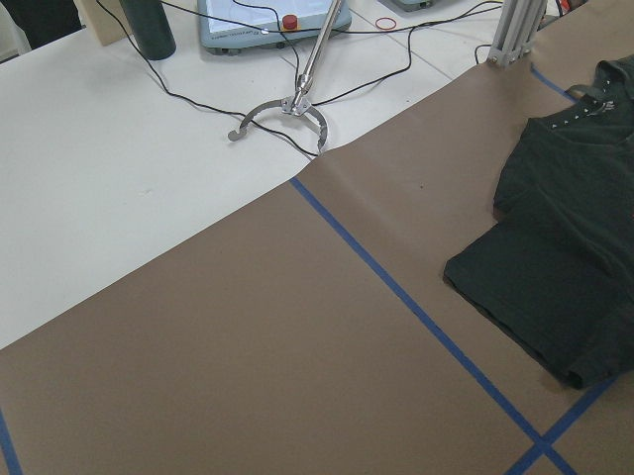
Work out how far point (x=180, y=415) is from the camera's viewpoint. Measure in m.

0.446m.

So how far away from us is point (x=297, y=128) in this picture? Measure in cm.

79.1cm.

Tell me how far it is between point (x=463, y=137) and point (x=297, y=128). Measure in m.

0.290m.

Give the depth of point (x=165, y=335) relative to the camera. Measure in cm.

49.0cm.

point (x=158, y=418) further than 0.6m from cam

No.

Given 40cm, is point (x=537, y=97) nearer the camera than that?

No.

